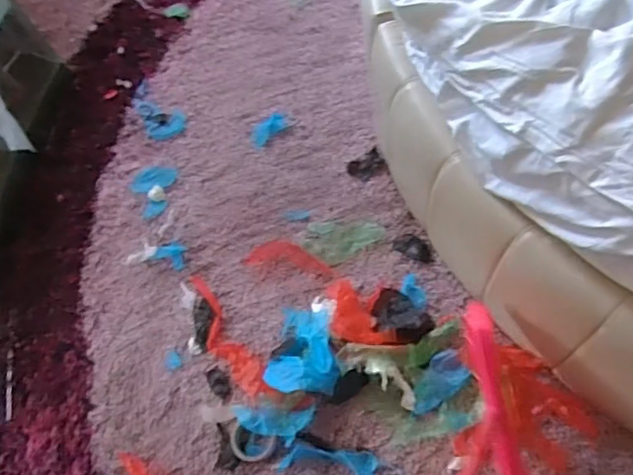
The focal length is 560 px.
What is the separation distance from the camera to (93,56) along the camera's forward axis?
160.0 cm

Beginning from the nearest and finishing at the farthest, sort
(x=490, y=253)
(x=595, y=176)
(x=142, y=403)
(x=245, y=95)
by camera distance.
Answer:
(x=595, y=176), (x=490, y=253), (x=142, y=403), (x=245, y=95)

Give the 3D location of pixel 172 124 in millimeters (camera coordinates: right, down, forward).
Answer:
(-385, -304, 1506)

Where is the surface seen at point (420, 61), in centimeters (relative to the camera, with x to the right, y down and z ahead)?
(19.8, -33.4, 106.2)

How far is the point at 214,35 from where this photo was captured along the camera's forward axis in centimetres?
161.9

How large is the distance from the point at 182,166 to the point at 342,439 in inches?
30.62

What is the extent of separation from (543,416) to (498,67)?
676 mm

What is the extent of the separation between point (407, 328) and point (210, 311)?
43.8 centimetres

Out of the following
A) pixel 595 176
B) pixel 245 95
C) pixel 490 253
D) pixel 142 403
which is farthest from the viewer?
pixel 245 95

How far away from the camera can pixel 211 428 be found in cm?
118.0

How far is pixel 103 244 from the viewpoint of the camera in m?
1.367

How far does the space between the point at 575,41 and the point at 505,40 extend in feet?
0.326

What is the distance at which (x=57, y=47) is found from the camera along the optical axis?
5.218ft

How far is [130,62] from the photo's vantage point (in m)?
1.602

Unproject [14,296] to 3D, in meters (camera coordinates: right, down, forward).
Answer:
(-0.703, 0.138, 1.305)

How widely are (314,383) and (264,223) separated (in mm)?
423

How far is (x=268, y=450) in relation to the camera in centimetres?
112.8

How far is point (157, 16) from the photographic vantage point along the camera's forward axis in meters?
1.669

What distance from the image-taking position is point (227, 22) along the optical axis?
163.3 centimetres

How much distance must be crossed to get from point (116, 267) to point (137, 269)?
0.167 feet

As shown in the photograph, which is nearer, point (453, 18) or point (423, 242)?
point (453, 18)

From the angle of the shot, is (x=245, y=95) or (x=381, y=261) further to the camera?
(x=245, y=95)

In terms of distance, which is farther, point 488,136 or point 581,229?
point 488,136
